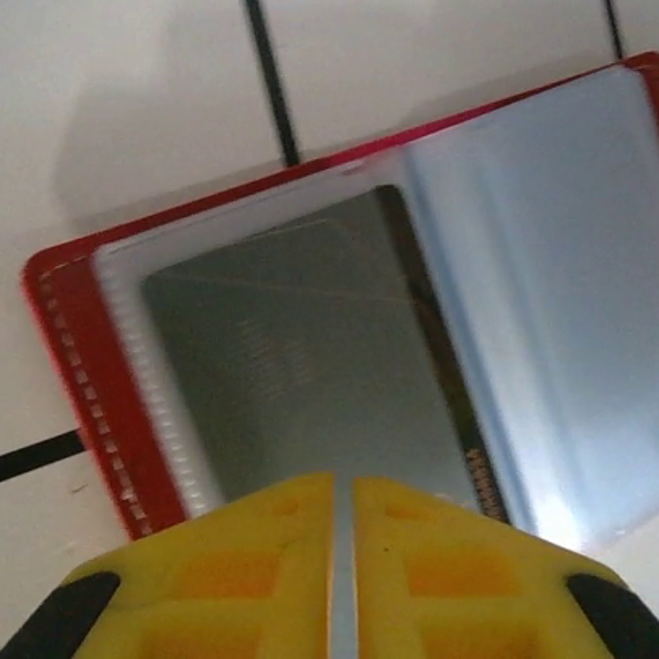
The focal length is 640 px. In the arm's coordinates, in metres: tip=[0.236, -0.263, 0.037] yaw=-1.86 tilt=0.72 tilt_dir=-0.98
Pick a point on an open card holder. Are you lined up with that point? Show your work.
Open card holder: pixel (75, 353)
Spot straight below the gripper: (282, 476)
Gap right in the image ~ -0.033 m
Gap up in the image ~ 0.021 m
Image right, in the arm's axes = (cos(yaw), sin(yaw)) = (cos(-1.86), sin(-1.86)) = (-0.285, -0.958)
Image up, in the arm's axes = (-sin(yaw), cos(yaw)) = (0.958, -0.285)
Move = gap right * image right + gap up * image up = -0.033 * (-0.285, -0.958) + 0.021 * (0.958, -0.285) = (0.030, 0.026) m
Goal = tip + move = (0.236, -0.263) + (0.030, 0.026) = (0.266, -0.237) m
Length of the move = sqrt(0.030**2 + 0.026**2) = 0.040 m
Lined up (within 0.02 m)? 0.040 >= 0.02, so no
